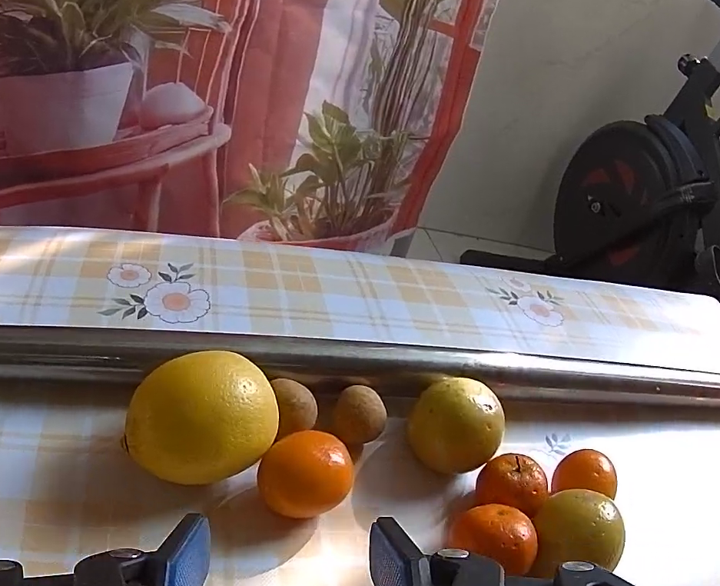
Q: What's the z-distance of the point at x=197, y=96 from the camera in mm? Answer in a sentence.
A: The distance from the camera to the point at x=197, y=96 is 590 mm.
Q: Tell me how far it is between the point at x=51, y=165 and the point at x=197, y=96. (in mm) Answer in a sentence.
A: The 3D distance between the point at x=51, y=165 and the point at x=197, y=96 comes to 178 mm.
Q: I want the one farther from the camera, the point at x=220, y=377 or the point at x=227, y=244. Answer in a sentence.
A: Comparing how far the point at x=220, y=377 and the point at x=227, y=244 are from the camera, the farther is the point at x=227, y=244.
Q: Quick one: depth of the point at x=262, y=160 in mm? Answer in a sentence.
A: The picture puts the point at x=262, y=160 at a depth of 733 mm.
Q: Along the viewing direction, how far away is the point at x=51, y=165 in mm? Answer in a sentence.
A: The scene depth at the point at x=51, y=165 is 491 mm.
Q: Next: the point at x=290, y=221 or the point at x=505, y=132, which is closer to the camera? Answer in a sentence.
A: Of the point at x=290, y=221 and the point at x=505, y=132, the camera is closer to the point at x=290, y=221.
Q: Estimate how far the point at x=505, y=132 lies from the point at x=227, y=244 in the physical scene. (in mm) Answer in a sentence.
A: distance from the point at x=227, y=244 to the point at x=505, y=132 is roughly 1165 mm
